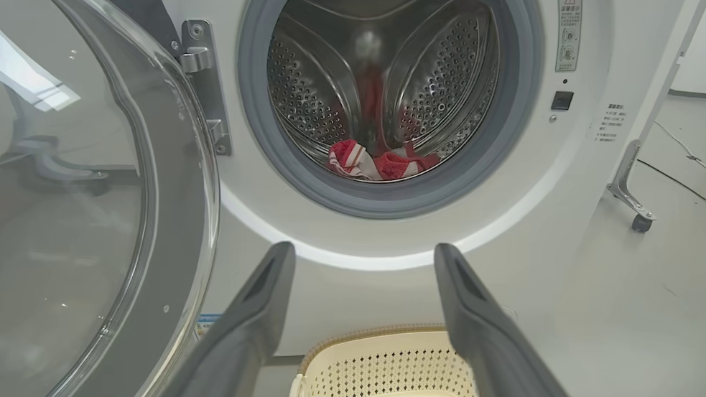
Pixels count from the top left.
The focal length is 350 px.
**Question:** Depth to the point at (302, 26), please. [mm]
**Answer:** Approximately 639 millimetres.

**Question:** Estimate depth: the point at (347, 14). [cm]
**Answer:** Approximately 61.6 centimetres.

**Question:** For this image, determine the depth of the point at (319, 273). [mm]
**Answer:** Approximately 474 millimetres.

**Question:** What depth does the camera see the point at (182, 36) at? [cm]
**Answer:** Approximately 32.2 centimetres.

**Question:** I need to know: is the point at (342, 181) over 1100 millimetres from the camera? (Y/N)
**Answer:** N.

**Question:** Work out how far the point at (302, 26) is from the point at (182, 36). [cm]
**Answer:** Approximately 36.3 centimetres.

